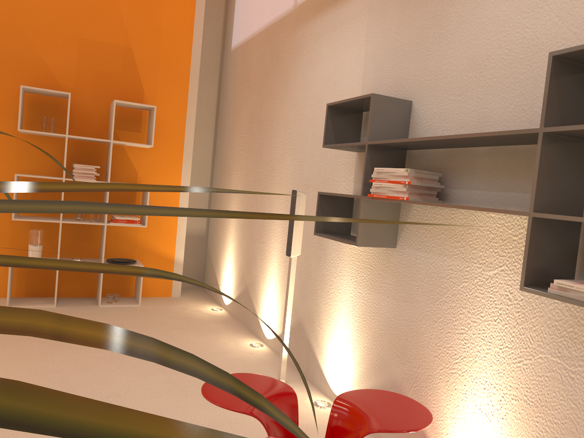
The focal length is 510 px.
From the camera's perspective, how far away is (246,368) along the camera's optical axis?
3660 mm

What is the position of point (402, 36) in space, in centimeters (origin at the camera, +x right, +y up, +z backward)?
(61, 101, -279)

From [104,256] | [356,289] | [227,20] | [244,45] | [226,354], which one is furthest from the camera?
[227,20]

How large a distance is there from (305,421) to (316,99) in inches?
86.0

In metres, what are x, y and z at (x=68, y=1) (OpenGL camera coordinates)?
(-2.17, 2.11, -4.91)

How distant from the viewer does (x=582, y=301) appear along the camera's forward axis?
1.50 meters

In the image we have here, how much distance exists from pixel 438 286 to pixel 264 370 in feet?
5.59

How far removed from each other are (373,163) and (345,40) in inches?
46.3

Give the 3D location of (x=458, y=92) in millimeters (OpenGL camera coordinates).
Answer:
(781, 593, -2376)

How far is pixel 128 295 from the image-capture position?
5411mm

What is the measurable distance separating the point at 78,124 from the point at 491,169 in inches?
166

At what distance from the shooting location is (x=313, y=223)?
142 inches

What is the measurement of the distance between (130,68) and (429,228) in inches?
154

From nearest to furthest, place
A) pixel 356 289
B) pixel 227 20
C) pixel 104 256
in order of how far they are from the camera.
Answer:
1. pixel 356 289
2. pixel 104 256
3. pixel 227 20

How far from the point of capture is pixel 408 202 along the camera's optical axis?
2260 millimetres

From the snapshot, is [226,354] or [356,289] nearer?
[356,289]

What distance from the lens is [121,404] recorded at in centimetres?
289

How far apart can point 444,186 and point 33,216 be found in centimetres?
408

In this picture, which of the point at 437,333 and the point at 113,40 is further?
the point at 113,40

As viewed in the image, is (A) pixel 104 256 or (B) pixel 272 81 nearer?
(B) pixel 272 81

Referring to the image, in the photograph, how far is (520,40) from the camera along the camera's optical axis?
2.07 m

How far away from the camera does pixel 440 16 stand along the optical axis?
8.27 ft

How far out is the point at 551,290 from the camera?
1609mm
